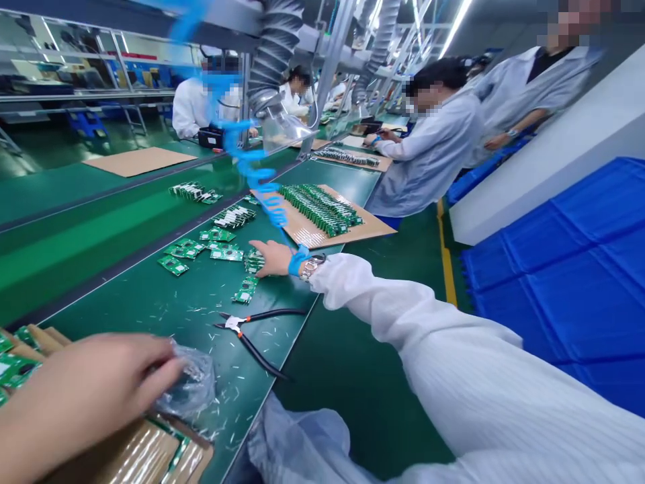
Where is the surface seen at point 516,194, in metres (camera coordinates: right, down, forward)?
(1.402, -0.478, 2.184)

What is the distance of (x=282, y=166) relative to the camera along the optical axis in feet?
4.30

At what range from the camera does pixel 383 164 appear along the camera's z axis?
122.2cm

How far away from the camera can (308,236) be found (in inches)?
22.27

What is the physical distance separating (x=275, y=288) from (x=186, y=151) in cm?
115.2

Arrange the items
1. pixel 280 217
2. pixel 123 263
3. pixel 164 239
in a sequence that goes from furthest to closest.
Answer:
pixel 280 217 > pixel 164 239 > pixel 123 263

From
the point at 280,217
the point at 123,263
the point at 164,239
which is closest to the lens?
the point at 123,263

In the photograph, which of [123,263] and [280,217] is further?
[280,217]

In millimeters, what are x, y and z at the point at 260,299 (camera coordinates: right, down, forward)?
(-113, 142, 377)

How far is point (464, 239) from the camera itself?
90.43 inches

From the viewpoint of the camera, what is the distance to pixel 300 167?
1452mm

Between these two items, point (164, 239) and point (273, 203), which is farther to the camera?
point (273, 203)

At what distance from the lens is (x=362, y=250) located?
1.73 metres

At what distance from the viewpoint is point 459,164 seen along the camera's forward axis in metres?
1.80

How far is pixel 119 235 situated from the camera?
0.38 metres

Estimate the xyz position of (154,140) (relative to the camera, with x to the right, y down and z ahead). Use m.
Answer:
(-3.410, -2.850, 3.593)

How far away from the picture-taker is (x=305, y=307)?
40.1cm

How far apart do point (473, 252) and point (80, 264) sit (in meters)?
2.58

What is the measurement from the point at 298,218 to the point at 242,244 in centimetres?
20.5

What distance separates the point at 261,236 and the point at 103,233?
1.265 feet

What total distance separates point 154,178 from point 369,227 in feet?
2.48

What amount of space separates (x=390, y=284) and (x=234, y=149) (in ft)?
3.83
